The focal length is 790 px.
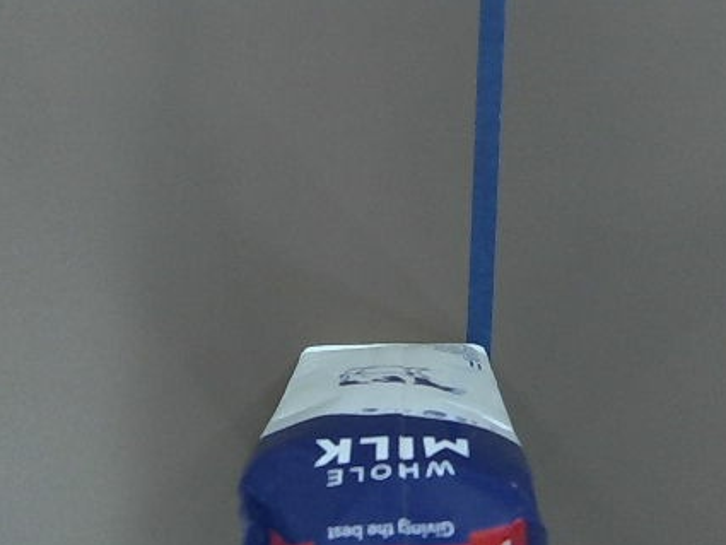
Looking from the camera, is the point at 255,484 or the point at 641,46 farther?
the point at 641,46

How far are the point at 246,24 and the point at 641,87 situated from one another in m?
0.16

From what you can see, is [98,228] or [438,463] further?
[98,228]

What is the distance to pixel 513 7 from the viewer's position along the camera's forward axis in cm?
30.7

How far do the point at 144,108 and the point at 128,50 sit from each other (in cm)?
2.4

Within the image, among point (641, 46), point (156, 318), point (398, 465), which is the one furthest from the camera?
point (156, 318)

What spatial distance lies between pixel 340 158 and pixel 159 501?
160 millimetres

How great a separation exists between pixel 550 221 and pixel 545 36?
73 mm

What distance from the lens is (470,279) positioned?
1.047ft

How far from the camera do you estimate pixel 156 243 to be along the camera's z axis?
1.061 feet

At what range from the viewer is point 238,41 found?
1.029 ft

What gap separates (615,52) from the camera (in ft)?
1.01

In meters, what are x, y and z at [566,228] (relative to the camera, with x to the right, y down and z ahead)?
(0.081, -0.018, 0.316)

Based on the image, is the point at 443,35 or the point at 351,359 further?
the point at 443,35

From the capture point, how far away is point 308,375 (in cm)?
27.0

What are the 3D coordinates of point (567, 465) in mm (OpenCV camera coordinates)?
(83, 78, 326)

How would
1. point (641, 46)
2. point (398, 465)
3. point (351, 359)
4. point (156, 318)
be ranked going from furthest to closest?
point (156, 318) > point (641, 46) > point (351, 359) > point (398, 465)

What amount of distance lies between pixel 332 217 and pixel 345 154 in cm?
2.6

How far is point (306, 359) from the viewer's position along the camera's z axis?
1.002ft

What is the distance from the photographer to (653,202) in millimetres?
313

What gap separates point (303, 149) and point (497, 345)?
0.11m

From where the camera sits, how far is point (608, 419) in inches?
12.74

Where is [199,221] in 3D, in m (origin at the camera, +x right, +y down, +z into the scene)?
(-0.066, -0.021, 0.322)
